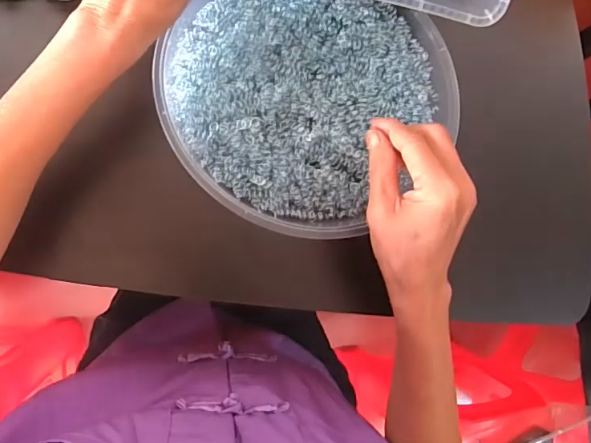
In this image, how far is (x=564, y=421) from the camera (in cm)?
76.4

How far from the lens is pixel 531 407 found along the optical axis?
79.0cm

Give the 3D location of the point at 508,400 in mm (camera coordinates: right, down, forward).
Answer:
(409, 325, 811)

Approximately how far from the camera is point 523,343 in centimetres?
105.8

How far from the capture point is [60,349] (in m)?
0.851

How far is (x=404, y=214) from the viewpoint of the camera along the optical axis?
308 millimetres

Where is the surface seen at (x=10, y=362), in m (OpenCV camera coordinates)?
(-0.490, 0.255, 0.731)

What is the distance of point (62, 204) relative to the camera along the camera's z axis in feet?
1.278

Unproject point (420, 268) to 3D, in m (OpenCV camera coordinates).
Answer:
(0.082, 0.030, 0.312)

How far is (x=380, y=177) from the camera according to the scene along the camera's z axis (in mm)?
321

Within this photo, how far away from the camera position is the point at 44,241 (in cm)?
39.7

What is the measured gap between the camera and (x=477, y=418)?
76.6 cm
